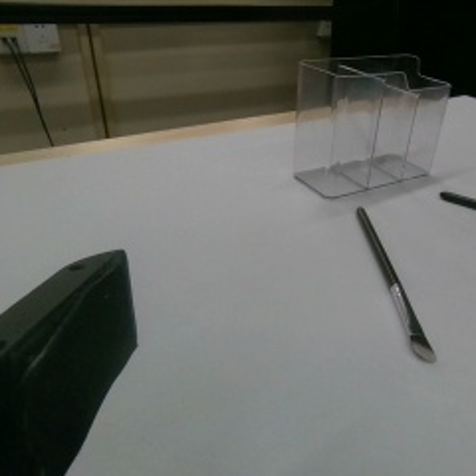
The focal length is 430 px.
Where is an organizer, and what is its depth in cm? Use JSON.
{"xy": [369, 116], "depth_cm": 33.8}
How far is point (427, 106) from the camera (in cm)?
36.8
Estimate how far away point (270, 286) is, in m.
0.262
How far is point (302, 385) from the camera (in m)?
0.201
